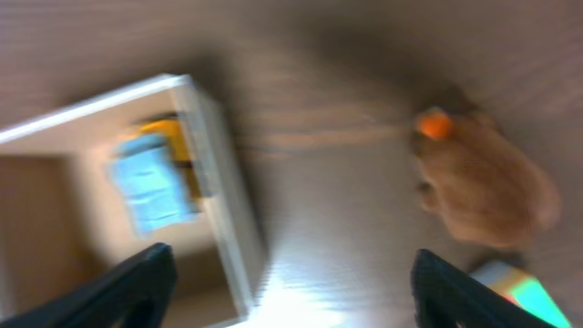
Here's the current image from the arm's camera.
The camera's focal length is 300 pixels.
Quick check: fingertips to the orange pompom at (434, 123), along the approach axis, how far?
[a] 184 millimetres
[b] 333 millimetres
[a]
Identify whether the orange pompom at (434, 123) is left or right of the gripper in the image.
[a] left
[b] right
[b]
Is the brown plush toy at (490, 192) inside 300 millimetres of the manipulator's finger tips?
[a] Yes
[b] No
[a]
